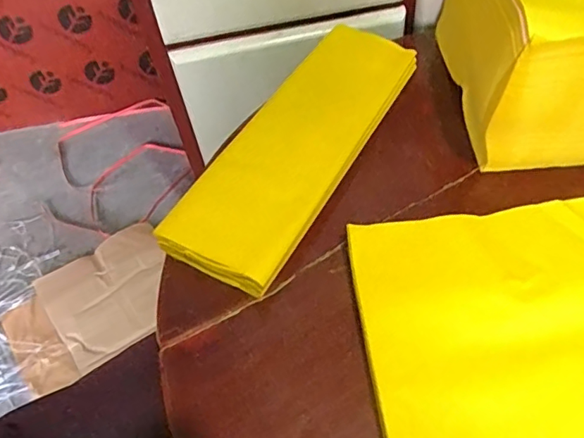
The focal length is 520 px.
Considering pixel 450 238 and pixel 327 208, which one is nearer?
pixel 450 238

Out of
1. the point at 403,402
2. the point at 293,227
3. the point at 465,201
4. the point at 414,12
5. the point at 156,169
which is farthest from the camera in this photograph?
the point at 156,169

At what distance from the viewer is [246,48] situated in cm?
72.7

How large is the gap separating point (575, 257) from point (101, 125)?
4.071 feet

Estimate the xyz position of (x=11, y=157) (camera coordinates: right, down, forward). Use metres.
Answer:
(-0.724, -0.159, 1.337)

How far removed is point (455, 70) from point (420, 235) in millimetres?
261

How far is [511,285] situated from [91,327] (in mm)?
834

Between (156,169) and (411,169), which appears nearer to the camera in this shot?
(411,169)

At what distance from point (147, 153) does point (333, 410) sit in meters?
1.05

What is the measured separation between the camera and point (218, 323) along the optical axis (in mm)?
454

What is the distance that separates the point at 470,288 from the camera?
42.8 cm

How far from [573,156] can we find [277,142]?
0.30 meters

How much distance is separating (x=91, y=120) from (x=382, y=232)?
1153mm

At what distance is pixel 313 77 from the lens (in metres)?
0.58

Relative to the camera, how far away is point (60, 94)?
1.35 metres

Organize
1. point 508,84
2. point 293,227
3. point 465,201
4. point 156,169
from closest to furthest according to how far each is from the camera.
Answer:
point 508,84
point 293,227
point 465,201
point 156,169

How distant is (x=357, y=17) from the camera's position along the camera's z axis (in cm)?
72.1

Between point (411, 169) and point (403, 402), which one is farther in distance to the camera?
point (411, 169)

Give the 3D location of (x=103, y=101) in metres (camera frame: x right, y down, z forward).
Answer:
(-0.506, -0.314, 1.387)

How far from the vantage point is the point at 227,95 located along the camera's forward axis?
78.6cm

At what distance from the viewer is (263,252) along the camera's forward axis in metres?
0.46

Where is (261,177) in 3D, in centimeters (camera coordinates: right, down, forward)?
(-3.0, -4.1, 51.2)

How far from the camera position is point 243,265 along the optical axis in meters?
0.45
